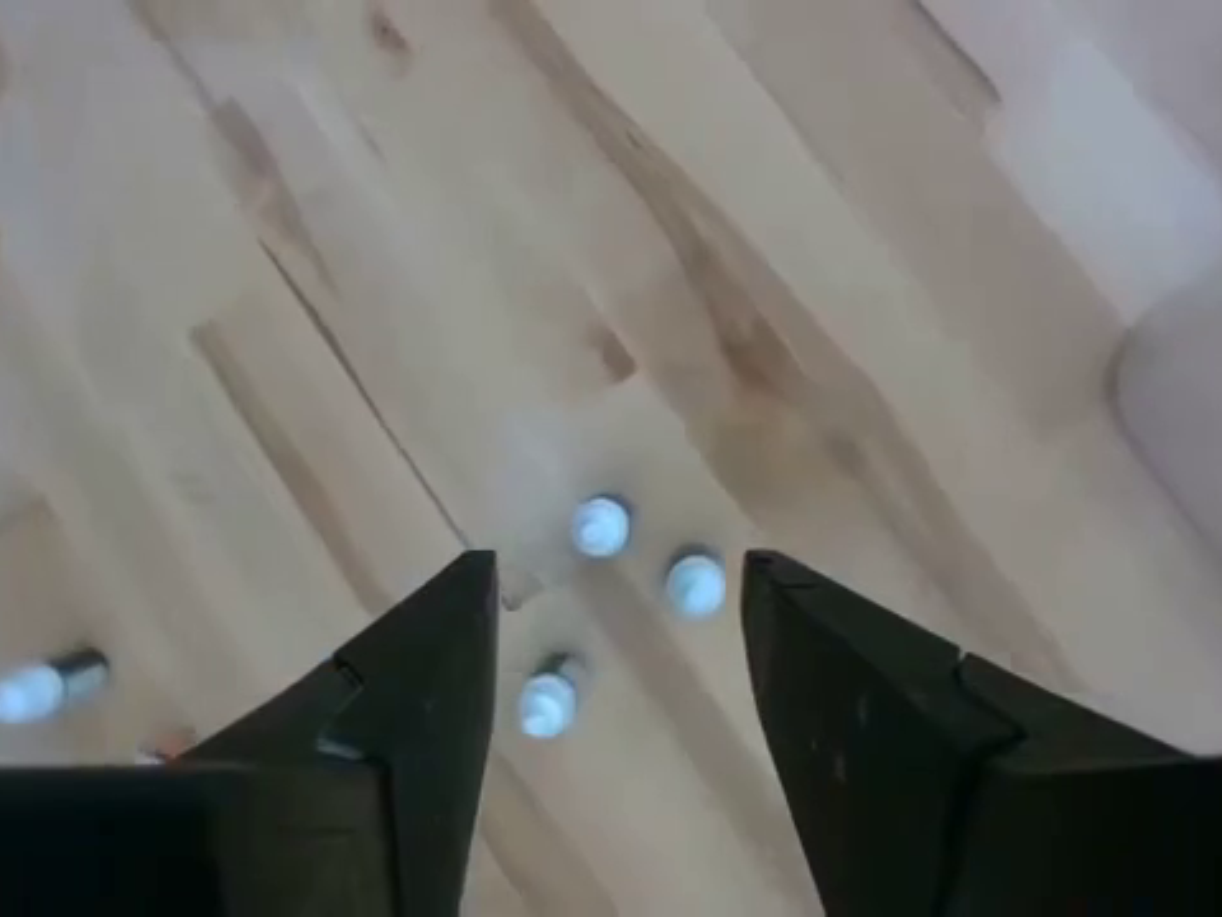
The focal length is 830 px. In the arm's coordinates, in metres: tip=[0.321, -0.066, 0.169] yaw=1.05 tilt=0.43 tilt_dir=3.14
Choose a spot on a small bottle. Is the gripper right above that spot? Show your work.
Small bottle: at (39, 689)
Going straight down, the gripper lands at: (702, 515)
Error right in the image ≈ -0.228 m
Error up in the image ≈ -0.062 m
Image right, in the arm's axes = (cos(yaw), sin(yaw)) = (cos(1.05), sin(1.05)) = (0.498, 0.867)
Image up, in the arm's axes = (-sin(yaw), cos(yaw)) = (-0.867, 0.498)
Move = error right × image right + error up × image up = -0.228 × (0.498, 0.867) + (-0.062) × (-0.867, 0.498) = (-0.060, -0.229) m
New position = tip + move = (0.321, -0.066) + (-0.060, -0.229) = (0.261, -0.295) m
Length of the move = √((-0.060)² + (-0.229)²) = 0.237 m
Lined up (within 0.02 m)? 0.237 ≥ 0.02, so no
